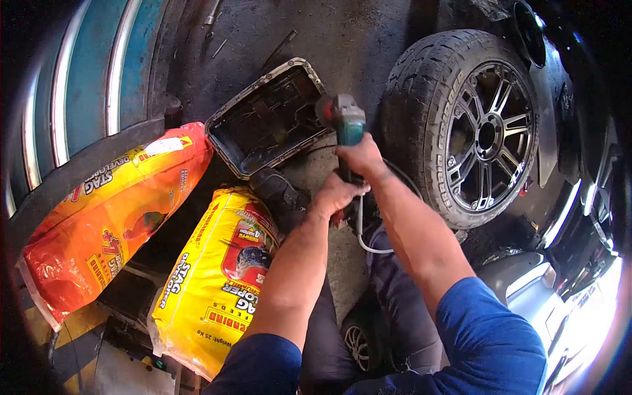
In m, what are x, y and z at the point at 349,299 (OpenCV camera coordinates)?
(0.230, 0.649, 1.299)

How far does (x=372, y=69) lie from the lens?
0.555 meters

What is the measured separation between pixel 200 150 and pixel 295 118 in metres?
0.328

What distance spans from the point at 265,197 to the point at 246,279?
26.7cm

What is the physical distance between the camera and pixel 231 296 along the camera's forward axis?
0.402m

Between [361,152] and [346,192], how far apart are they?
91 millimetres

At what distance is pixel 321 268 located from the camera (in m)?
0.350

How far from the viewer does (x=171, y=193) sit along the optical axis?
44.9 cm

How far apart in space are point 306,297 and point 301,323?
44mm

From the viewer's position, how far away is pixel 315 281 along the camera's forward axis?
0.332m

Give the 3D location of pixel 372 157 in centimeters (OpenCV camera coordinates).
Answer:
(11.4, -9.9, 39.3)

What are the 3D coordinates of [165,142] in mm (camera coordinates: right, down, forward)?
(-420, -178, 428)

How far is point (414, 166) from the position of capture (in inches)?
18.87

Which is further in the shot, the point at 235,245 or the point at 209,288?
the point at 235,245

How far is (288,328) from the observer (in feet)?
0.883

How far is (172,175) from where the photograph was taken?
43.4cm

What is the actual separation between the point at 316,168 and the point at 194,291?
566 millimetres

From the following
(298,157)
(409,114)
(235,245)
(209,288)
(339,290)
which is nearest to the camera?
(209,288)

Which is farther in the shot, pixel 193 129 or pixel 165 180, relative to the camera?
pixel 193 129

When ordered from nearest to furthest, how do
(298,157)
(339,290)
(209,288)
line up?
(209,288) → (298,157) → (339,290)

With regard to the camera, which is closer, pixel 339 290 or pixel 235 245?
pixel 235 245

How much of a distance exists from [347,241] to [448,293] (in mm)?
773

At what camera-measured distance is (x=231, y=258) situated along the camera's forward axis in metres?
0.484
